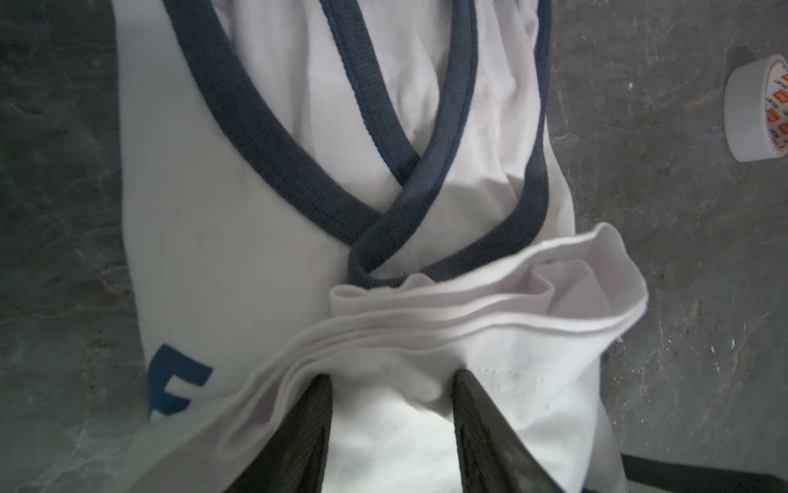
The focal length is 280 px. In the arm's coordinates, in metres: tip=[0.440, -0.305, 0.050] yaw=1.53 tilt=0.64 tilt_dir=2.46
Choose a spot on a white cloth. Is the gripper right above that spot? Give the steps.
White cloth: pixel (236, 269)
Spot straight below the gripper: (390, 396)
Error right in the picture: about -0.049 m
Error up in the picture: about 0.041 m
Picture right, in the arm's axes = (cos(yaw), sin(yaw)) = (cos(1.53), sin(1.53)) = (0.041, 0.999)
Picture up, in the arm's axes = (-sin(yaw), cos(yaw)) = (-0.999, 0.041)
Move = error right * picture right + error up * picture up = -0.049 * (0.041, 0.999) + 0.041 * (-0.999, 0.041) = (-0.043, -0.047) m
New position = tip + move = (0.440, -0.305) + (-0.043, -0.047) = (0.397, -0.352) m
Distance to move = sqrt((-0.043)^2 + (-0.047)^2) = 0.064 m
Lined up (within 0.02 m)? 0.064 >= 0.02, so no
